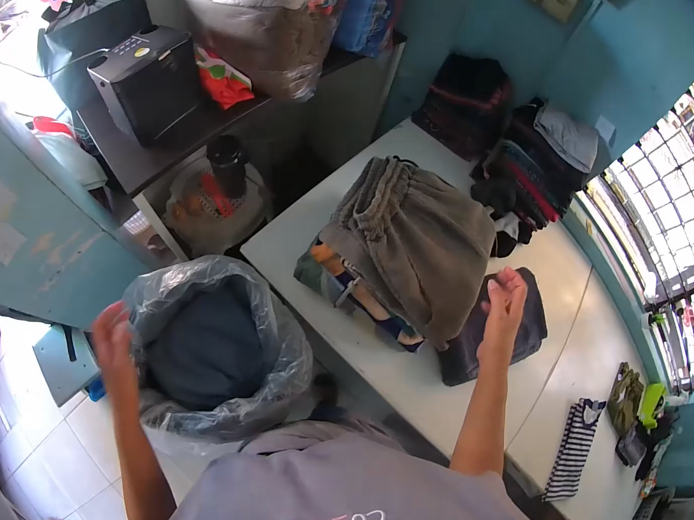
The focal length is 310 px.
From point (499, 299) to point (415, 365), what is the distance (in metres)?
0.288

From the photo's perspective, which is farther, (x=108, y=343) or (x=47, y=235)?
(x=47, y=235)

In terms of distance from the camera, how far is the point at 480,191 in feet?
2.592

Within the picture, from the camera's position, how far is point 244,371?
46.4 cm

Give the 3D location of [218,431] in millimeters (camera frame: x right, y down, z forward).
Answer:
(-191, 272, 400)

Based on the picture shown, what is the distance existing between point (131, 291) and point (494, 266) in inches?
31.78

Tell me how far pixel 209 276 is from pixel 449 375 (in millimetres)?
492

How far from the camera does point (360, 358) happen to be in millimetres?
593

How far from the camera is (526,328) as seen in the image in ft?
2.031

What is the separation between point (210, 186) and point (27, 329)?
200.5 cm

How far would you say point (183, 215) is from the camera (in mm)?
823

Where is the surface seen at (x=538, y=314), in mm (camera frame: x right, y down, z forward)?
(468, 127, 636)

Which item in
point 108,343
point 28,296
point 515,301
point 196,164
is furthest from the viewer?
point 196,164

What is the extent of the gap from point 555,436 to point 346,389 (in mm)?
821

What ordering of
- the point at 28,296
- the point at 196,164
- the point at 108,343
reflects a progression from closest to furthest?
the point at 108,343
the point at 28,296
the point at 196,164

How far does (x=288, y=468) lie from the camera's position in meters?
0.272

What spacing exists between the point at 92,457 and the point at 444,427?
1.402 meters

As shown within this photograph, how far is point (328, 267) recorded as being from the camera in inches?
20.56

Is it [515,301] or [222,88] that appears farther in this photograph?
[222,88]

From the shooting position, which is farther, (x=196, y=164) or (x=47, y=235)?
(x=196, y=164)

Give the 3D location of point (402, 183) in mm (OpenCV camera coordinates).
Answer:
(84, -114, 450)

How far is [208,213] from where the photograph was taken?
85.1 centimetres

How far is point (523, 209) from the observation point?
0.755 meters
